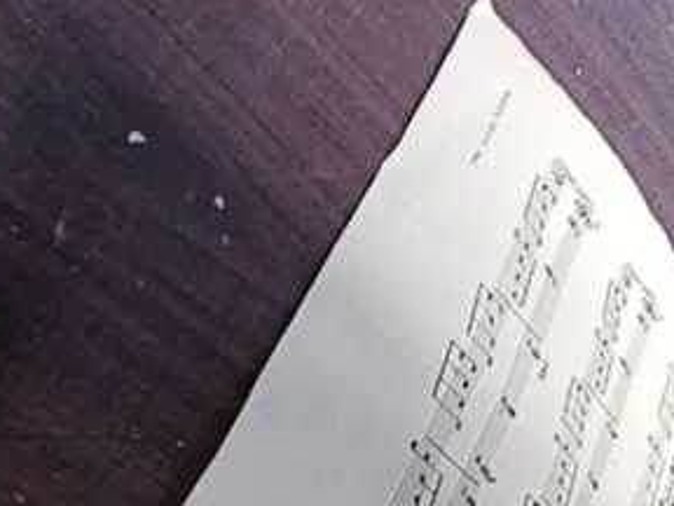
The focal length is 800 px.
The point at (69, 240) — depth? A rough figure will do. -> It's 5 inches away.
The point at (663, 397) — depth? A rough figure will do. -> It's 10 inches away.
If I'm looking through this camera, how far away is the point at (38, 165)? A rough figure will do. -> Looks like 5 inches.
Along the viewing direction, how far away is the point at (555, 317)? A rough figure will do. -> The point at (555, 317) sits about 9 inches away.
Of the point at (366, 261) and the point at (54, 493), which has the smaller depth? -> The point at (54, 493).
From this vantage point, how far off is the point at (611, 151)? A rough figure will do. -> Estimated at 10 inches.
